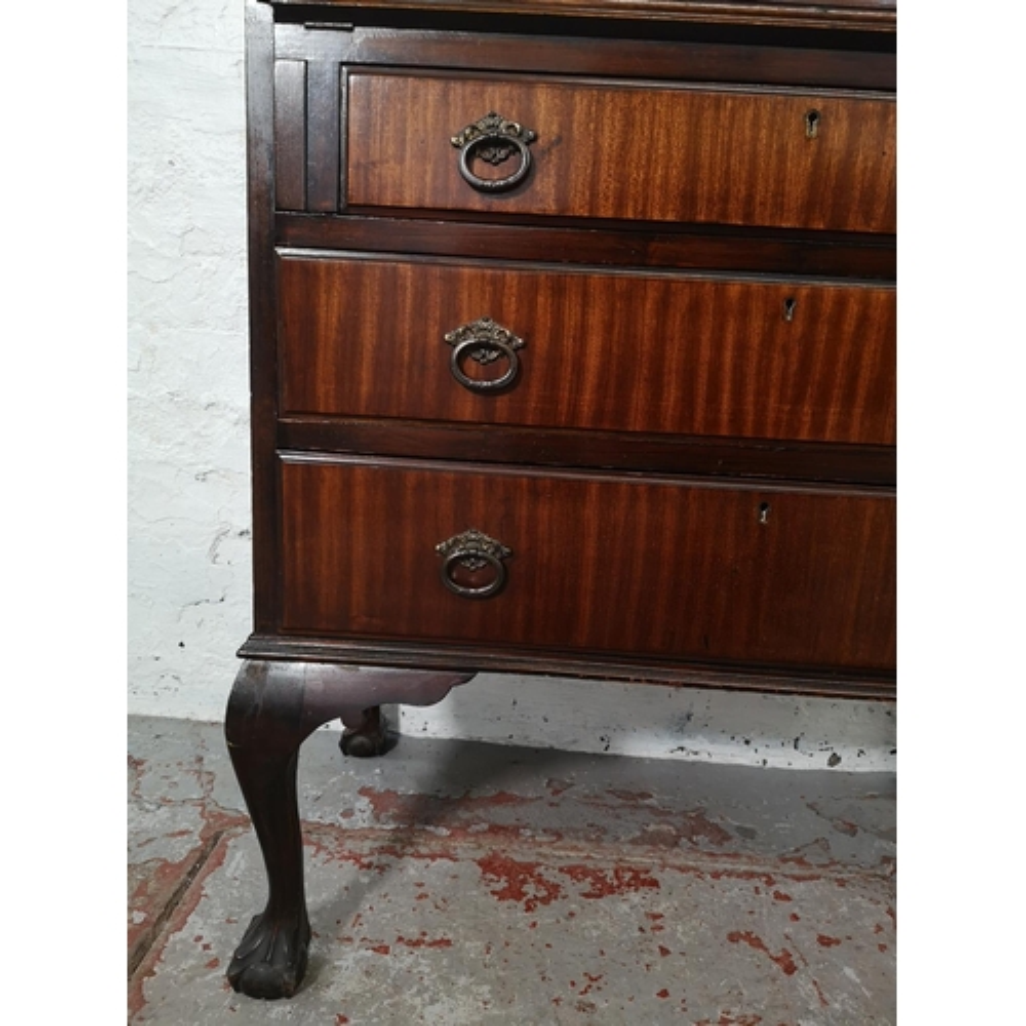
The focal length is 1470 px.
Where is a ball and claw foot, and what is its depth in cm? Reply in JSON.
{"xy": [269, 959], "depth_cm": 122.0}
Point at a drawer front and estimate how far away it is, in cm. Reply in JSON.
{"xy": [587, 349], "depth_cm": 108.9}
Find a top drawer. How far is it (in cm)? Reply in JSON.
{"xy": [622, 150], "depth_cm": 105.7}
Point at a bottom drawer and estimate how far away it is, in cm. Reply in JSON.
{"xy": [589, 563], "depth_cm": 112.2}
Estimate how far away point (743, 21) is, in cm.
102.4
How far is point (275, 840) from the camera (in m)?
1.207
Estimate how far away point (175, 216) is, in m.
1.594
